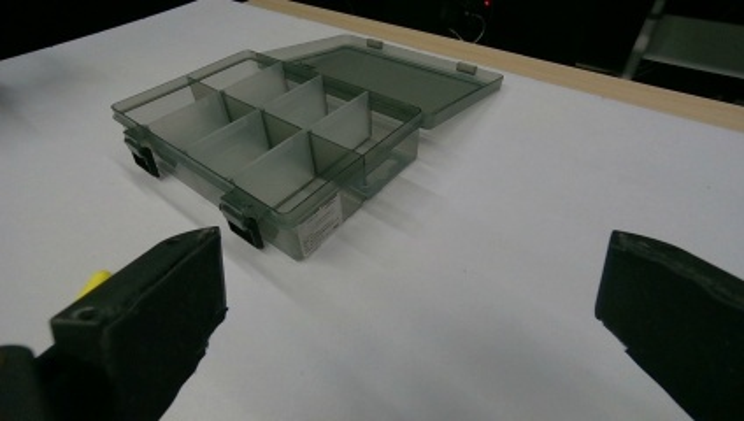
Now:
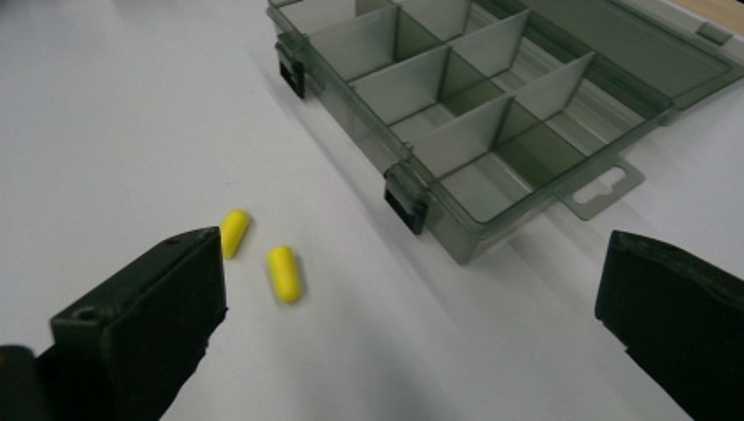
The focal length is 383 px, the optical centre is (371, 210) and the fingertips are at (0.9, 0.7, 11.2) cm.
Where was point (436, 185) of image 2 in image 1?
[255, 202]
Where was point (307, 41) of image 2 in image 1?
[147, 129]
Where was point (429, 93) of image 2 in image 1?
[260, 148]
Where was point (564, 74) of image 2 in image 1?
[351, 109]
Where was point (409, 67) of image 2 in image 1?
[233, 130]
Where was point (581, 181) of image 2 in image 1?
[363, 171]
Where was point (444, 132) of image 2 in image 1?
[261, 163]
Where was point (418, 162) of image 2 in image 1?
[241, 190]
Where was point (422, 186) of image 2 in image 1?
[244, 205]
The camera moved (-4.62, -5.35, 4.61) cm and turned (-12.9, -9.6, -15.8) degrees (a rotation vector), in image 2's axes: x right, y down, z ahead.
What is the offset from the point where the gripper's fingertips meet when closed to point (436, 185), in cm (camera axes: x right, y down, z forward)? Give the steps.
Same point in image 1: (255, 202)
Lens distortion: small
Corrected for the turn = (255, 202) rotated by (12.9, 9.6, 15.8) degrees = (337, 93)
Disparity in x = 337 - 436 = -99 px
Pixels from centre = 337 - 371 = -34 px
Depth = (focal length × move right - pixels from centre × move ahead) / disparity = (383 × (-4.62) - (-34) × 4.61) / (-99) = (-1769.46 - (-156.74)) / (-99) = -1612.72 / (-99) = 16.3 cm
Right of the camera = (x - centre x) × depth / focal length = (436 - 371) × 16.3 / 383 = 2.8 cm
Down from the camera = (y - centre y) × depth / focal length = (185 - 210) × 16.3 / 383 = -1.1 cm
From the fingertips = (right, down, depth) - fingertips = (2.8, -1.1, 16.3) - (0.9, 0.7, 11.2) = (1.9, -1.8, 5.1) cm
Between the fingers? no
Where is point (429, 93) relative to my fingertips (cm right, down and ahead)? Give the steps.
Same point in image 1: (260, 148)
Lens distortion: small
Corrected for the turn = (260, 148) rotated by (12.9, 9.6, 15.8) degrees = (355, 38)
Disparity in x = 355 - 429 = -74 px
Pixels from centre = 355 - 371 = -16 px
Depth = (focal length × move right - pixels from centre × move ahead) / disparity = (383 × (-4.62) - (-16) × 4.61) / (-74) = (-1769.46 - (-73.76)) / (-74) = -1695.7 / (-74) = 22.9 cm
Right of the camera = (x - centre x) × depth / focal length = (429 - 371) × 22.9 / 383 = 3.5 cm
Down from the camera = (y - centre y) × depth / focal length = (93 - 210) × 22.9 / 383 = -7.0 cm
From the fingertips = (right, down, depth) - fingertips = (3.5, -7.0, 22.9) - (0.9, 0.7, 11.2) = (2.6, -7.7, 11.7) cm
Between the fingers? no
